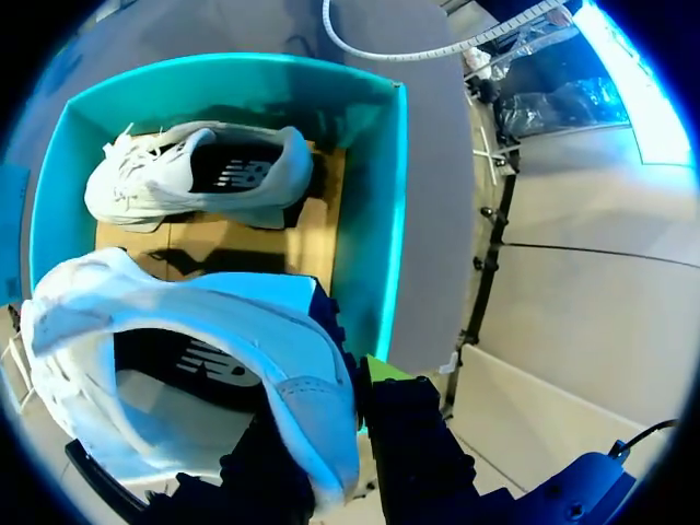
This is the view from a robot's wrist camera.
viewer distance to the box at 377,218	18 centimetres
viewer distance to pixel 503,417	88 centimetres
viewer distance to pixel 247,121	21 centimetres
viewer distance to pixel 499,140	138 centimetres
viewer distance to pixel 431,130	31 centimetres
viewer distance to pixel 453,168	33 centimetres
